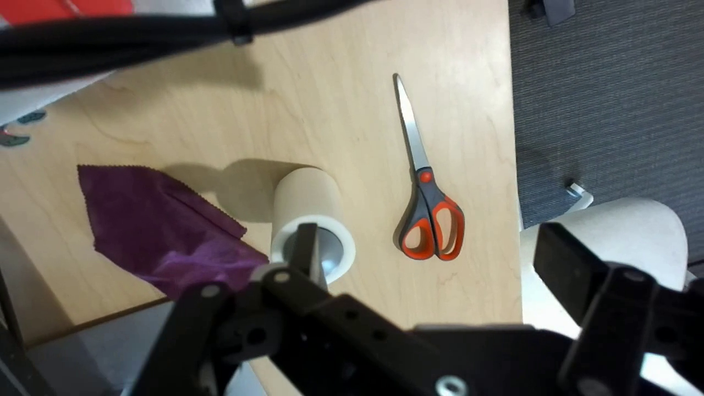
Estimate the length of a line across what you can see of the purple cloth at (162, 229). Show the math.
Actual span ≈ 10.7 cm
Endpoints: (133, 274), (190, 188)
Span in pixels = √((190 − 133)² + (274 − 188)²) = 103 px
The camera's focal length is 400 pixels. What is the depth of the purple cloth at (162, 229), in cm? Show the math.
Depth = focal length × actual span ÷ span in pixels = 400 × 10.7 ÷ 103 = 41.6 cm
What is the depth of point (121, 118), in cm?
35.3
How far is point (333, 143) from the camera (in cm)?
39.2
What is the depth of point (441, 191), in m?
0.42
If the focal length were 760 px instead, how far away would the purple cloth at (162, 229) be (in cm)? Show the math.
Depth = focal length × actual span ÷ span in pixels = 760 × 10.7 ÷ 103 = 79.0 cm
